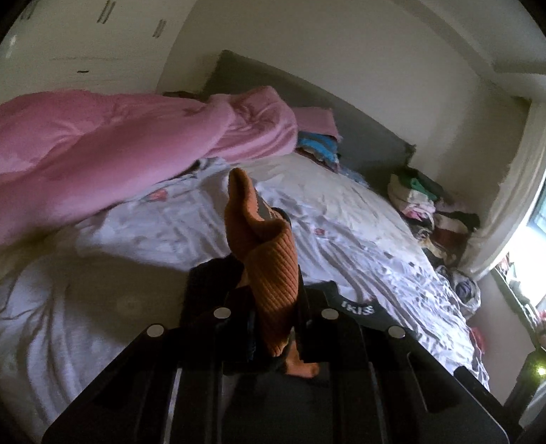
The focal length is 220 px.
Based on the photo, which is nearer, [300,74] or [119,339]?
[119,339]

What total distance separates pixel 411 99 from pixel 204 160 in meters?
2.290

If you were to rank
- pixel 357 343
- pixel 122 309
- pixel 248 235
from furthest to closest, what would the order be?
pixel 122 309 > pixel 248 235 > pixel 357 343

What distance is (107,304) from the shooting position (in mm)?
204

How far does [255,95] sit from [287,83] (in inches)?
28.41

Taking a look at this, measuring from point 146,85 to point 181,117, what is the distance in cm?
210.6

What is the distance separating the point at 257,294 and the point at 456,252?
7.401 ft

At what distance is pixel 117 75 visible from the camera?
4.243 feet

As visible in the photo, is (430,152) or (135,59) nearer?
(135,59)

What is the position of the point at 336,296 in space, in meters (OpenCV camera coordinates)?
(0.126, 0.146, 0.400)

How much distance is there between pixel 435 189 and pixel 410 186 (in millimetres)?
290

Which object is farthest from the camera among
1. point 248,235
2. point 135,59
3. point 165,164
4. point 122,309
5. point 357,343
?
point 135,59

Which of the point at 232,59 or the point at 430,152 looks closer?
the point at 232,59

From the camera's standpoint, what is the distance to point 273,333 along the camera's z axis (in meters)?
0.090

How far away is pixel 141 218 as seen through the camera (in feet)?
1.155

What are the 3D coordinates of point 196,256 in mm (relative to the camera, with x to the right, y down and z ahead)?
(-130, 59, 350)

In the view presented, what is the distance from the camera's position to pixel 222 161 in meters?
0.615

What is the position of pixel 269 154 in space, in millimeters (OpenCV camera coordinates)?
(-17, -344, 1078)

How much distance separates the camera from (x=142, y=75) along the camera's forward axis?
5.348 ft

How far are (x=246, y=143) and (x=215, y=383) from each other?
0.889 metres

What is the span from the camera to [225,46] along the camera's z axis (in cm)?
167.3

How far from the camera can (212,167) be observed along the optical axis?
59.2cm

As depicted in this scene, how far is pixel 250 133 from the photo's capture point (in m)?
0.924
